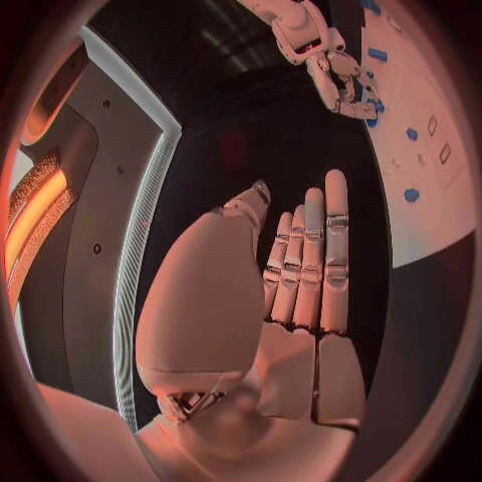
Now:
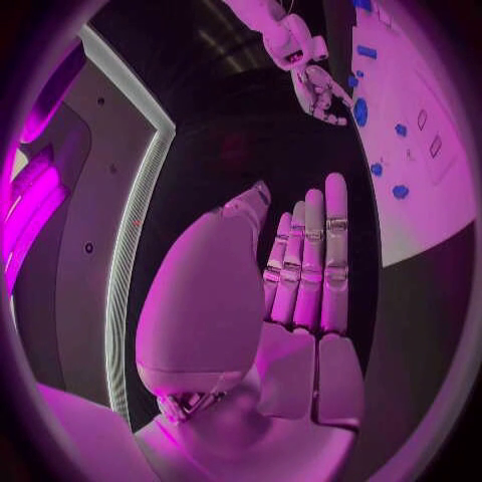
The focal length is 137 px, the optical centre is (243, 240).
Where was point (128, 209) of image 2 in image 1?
[135, 210]
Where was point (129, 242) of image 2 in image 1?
[137, 242]
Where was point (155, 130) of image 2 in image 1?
[161, 131]
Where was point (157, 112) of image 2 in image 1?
[162, 114]
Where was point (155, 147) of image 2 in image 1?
[161, 147]
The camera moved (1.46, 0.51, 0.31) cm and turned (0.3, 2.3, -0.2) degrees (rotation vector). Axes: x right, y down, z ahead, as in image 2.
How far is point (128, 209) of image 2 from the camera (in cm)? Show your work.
Match in image 1: (135, 210)
Lens distortion: too large to triangulate
Depth ≈ 81.7 cm
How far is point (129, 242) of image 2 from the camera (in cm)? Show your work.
Match in image 1: (137, 242)
Lens distortion: too large to triangulate
Depth ≈ 82.6 cm
